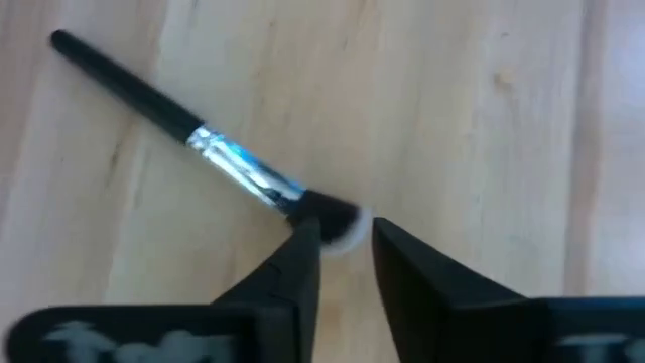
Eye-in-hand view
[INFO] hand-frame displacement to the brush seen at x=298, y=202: 1.9 centimetres left, 0.4 centimetres up, 1.7 centimetres forward
